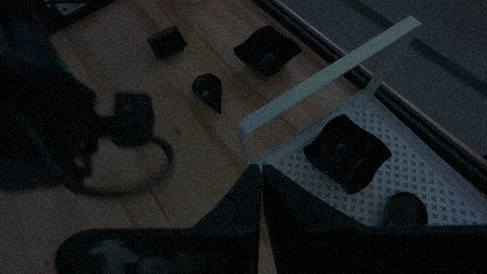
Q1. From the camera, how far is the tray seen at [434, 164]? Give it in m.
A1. 0.344 m

